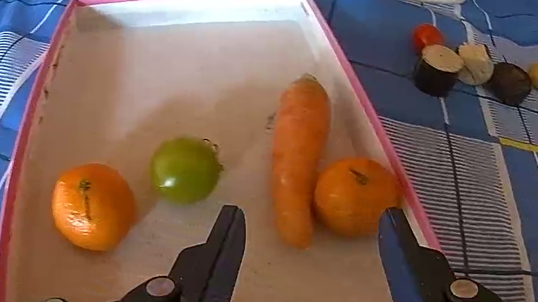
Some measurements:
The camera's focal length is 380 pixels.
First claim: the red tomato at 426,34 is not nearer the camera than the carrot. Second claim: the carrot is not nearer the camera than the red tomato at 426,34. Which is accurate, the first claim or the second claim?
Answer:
the first claim
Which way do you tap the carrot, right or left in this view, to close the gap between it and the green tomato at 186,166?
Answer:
left
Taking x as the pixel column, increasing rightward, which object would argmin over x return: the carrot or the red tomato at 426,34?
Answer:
the carrot
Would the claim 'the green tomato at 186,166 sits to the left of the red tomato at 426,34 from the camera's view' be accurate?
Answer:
yes
